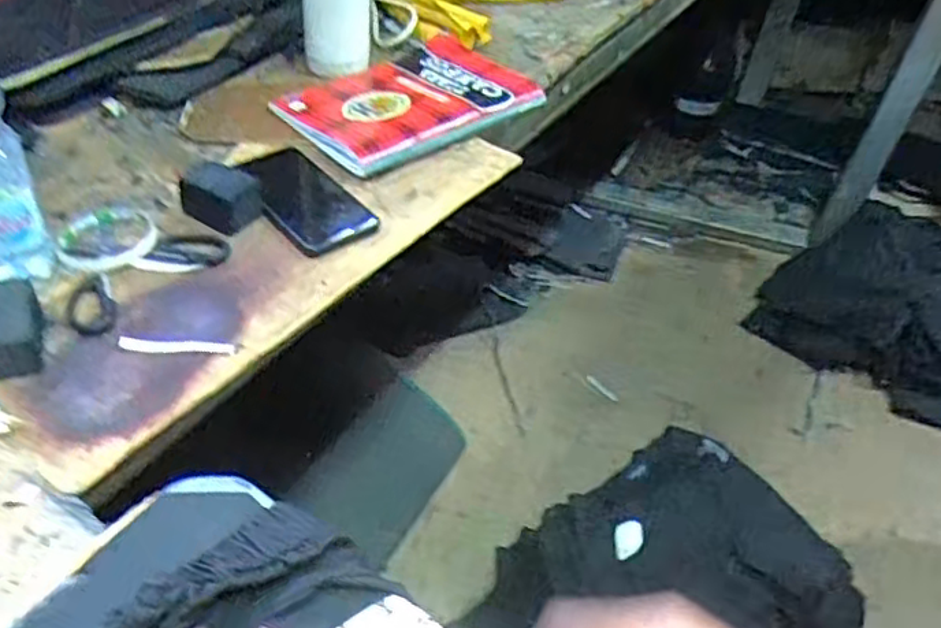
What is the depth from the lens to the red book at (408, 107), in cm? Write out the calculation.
Edges: (270, 109), (545, 98)
Physical span across the view ≈ 30.0 cm
Span in pixels = √((545 − 270)² + (109 − 98)²) = 275 px
Focal length ≈ 810 px
Distance = focal length × physical span / span in pixels = 810 × 30.0 / 275 = 88.4 cm
